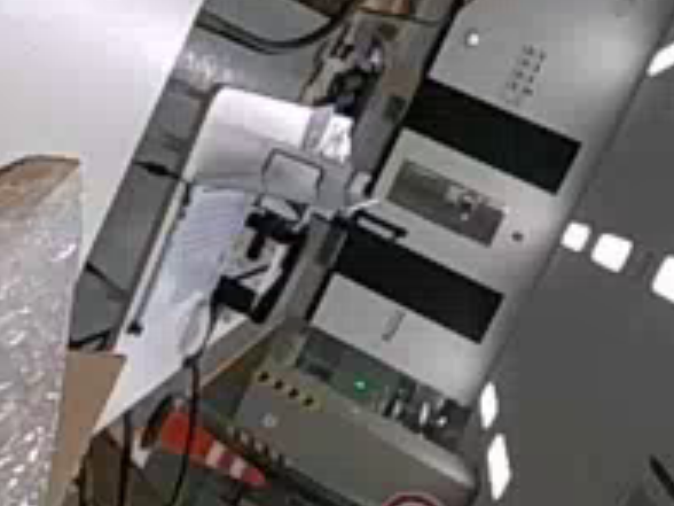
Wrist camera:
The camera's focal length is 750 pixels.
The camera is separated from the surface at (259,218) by 142.1 cm.
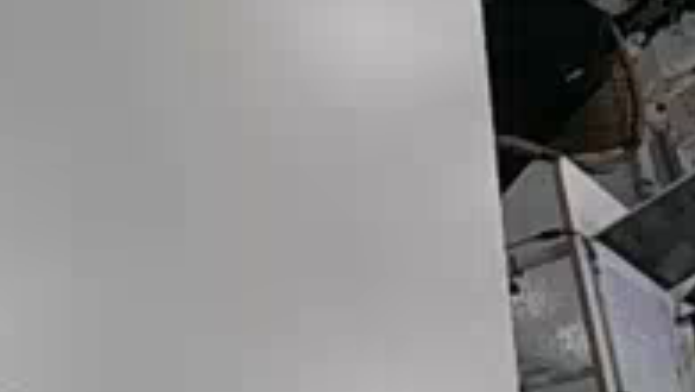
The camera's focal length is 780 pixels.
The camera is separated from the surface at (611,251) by 120.2 cm.
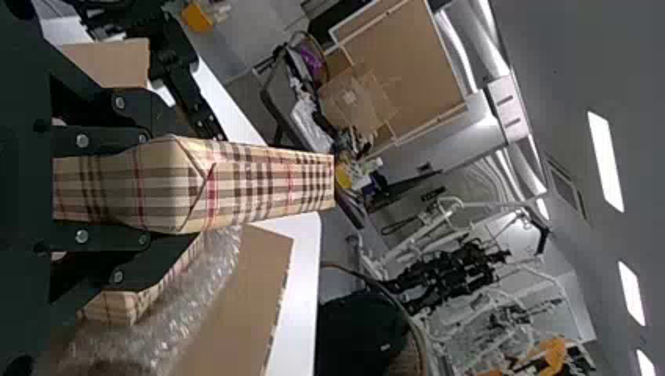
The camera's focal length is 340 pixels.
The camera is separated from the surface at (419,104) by 347.6 cm.
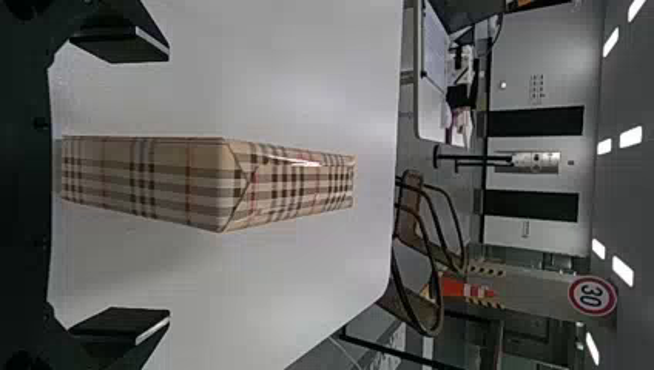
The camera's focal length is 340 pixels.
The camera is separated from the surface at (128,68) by 18.1 cm.
